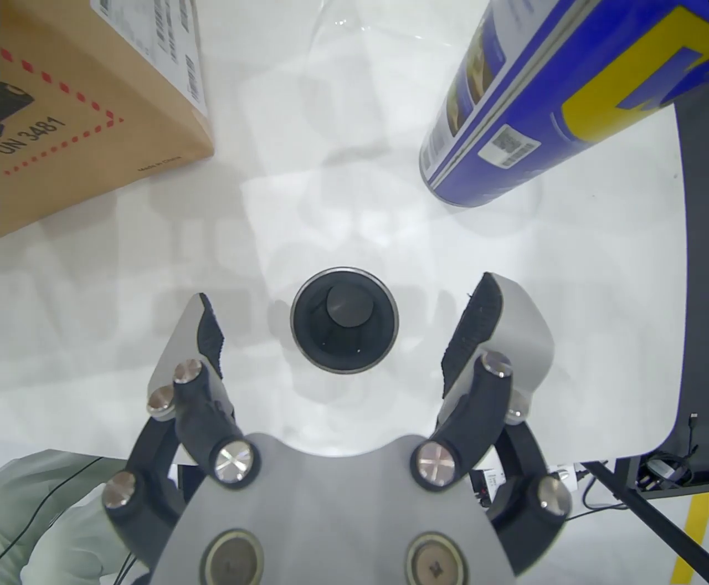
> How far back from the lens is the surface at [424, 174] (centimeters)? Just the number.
18.0
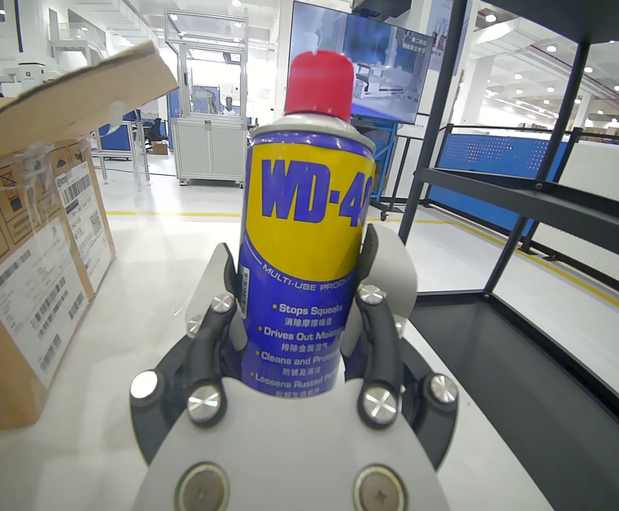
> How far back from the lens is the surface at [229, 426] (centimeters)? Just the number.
5.3
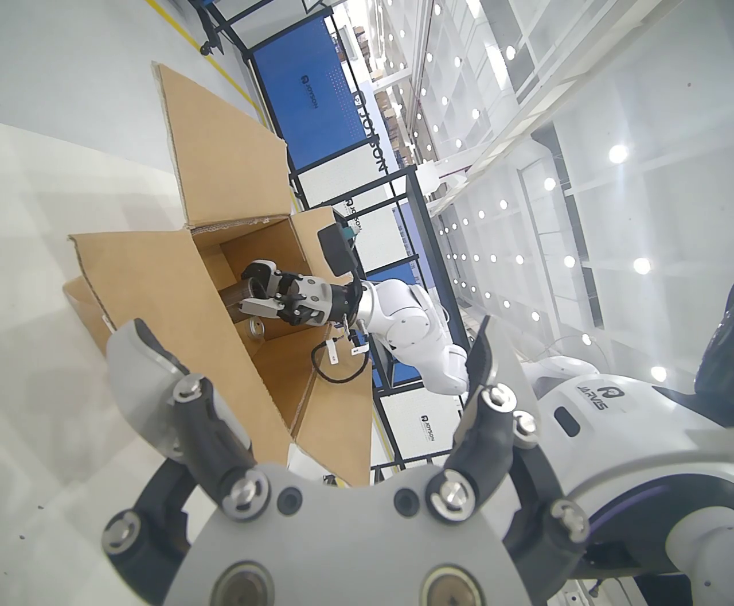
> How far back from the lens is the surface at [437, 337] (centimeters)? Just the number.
42.1
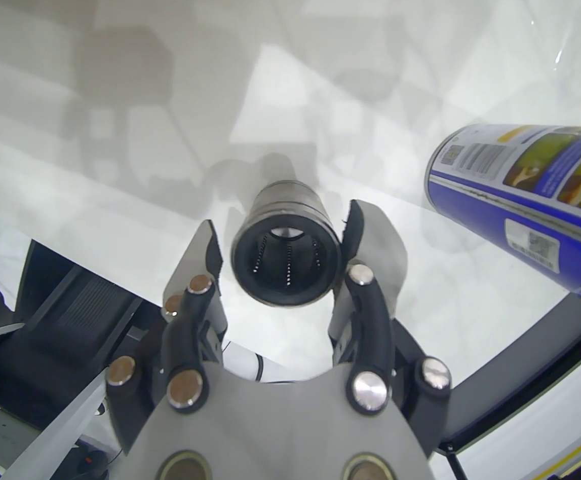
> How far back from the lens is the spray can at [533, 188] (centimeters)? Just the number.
8.9
